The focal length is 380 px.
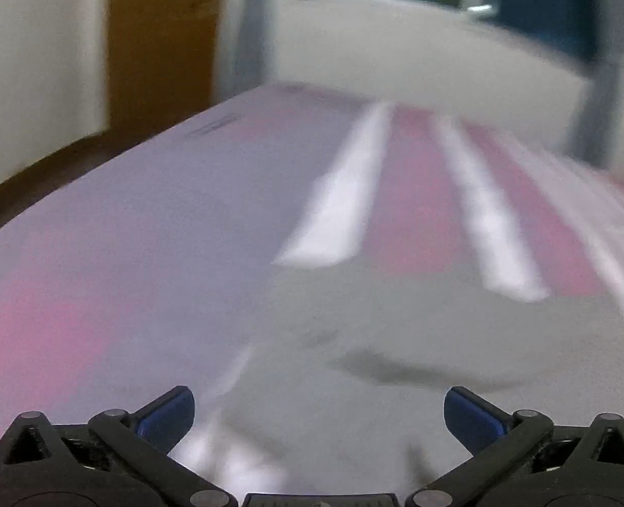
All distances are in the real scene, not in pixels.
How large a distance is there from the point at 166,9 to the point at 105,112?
2.511 ft

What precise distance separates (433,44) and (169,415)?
6.451 feet

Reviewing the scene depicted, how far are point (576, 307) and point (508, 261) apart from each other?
0.093m

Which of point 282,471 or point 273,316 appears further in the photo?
point 273,316

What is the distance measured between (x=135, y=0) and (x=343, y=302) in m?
2.251

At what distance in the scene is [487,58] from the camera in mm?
1580

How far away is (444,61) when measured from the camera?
64.37 inches

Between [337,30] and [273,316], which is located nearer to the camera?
[273,316]

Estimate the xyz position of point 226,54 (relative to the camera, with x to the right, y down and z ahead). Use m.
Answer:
(-0.437, -1.025, 1.711)

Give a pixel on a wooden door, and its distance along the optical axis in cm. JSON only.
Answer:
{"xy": [159, 32], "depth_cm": 172.7}

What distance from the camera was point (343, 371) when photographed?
0.218m

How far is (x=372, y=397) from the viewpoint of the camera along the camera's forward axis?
0.666 ft

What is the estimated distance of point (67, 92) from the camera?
5.776 feet

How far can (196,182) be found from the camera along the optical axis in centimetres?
43.6

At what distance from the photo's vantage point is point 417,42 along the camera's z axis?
1617mm

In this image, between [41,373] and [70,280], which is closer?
[41,373]

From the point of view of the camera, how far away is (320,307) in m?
0.270

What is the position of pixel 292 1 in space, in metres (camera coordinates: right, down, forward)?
(-0.104, -1.281, 1.606)
